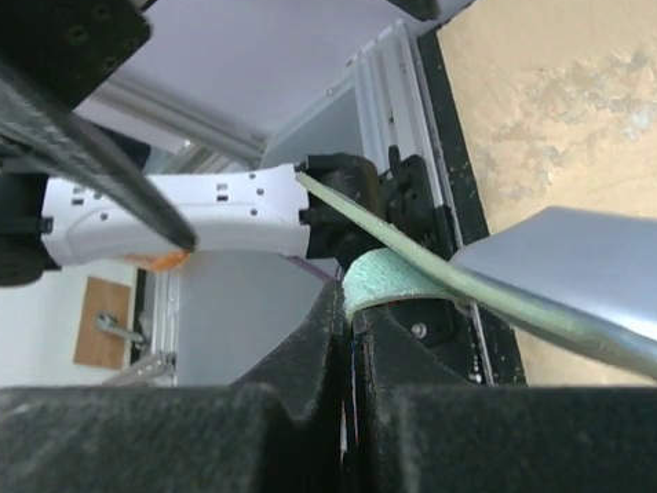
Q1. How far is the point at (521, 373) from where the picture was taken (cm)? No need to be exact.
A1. 43 cm.

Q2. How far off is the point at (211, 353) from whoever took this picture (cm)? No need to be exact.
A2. 77 cm.

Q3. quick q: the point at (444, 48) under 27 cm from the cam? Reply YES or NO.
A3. NO.

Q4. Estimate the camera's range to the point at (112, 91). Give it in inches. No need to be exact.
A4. 27 in.

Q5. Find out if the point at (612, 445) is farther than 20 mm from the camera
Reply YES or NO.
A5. YES.

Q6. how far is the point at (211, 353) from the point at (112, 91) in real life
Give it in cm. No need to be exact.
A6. 37 cm.

